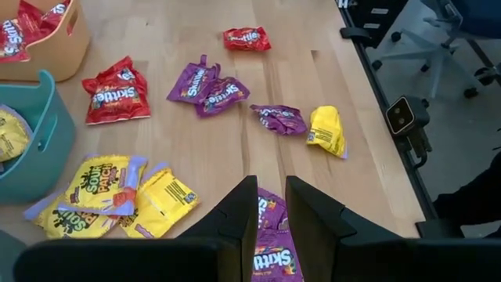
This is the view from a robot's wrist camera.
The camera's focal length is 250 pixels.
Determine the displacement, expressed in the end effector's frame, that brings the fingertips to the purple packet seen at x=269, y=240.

right by 8 mm, then down by 139 mm, then forward by 129 mm

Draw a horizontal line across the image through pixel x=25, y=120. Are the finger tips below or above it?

below

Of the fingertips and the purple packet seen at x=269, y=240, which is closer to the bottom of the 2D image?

the purple packet seen at x=269, y=240

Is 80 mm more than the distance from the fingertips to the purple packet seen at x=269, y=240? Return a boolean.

false

